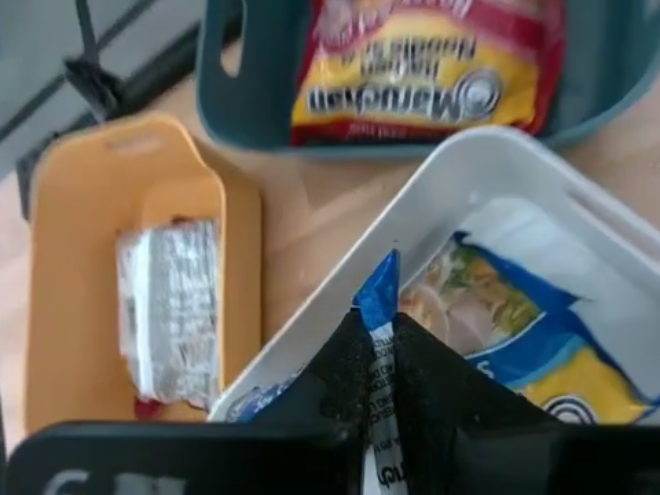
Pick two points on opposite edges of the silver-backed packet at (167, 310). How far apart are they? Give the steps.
Actual size ≈ 12.4 cm
Edges: (166, 225), (169, 403)
Size in the image = sqrt((169 - 166)^2 + (403 - 225)^2) = 178 px
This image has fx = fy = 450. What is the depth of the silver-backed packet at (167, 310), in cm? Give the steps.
Distance from the camera = focal length * actual size / size in the image = 450 * 12.4 / 178 = 31.3 cm
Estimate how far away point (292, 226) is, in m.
0.297
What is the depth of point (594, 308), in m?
0.199
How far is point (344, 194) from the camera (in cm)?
28.0
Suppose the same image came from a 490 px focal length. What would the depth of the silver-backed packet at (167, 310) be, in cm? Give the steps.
Distance from the camera = focal length * actual size / size in the image = 490 * 12.4 / 178 = 34.1 cm
